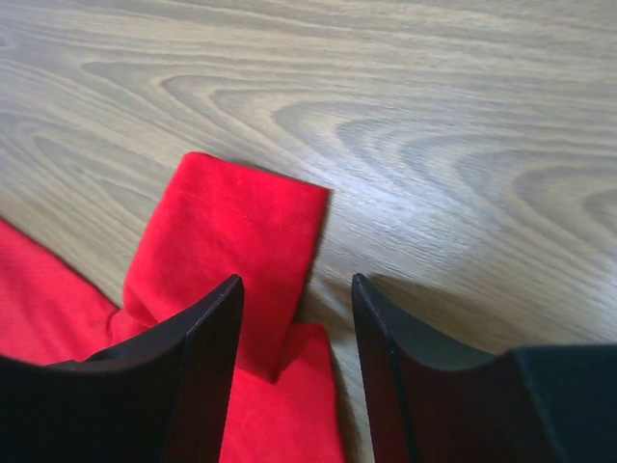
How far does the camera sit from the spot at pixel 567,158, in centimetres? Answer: About 11.3 centimetres
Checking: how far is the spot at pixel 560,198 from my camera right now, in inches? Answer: About 4.5 inches
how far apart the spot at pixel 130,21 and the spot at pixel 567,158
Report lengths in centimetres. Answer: About 25.5 centimetres
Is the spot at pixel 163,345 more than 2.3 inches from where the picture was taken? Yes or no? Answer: Yes
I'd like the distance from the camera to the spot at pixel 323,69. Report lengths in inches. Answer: About 6.3 inches
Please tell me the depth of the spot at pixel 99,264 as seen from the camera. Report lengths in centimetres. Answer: About 26.3 centimetres
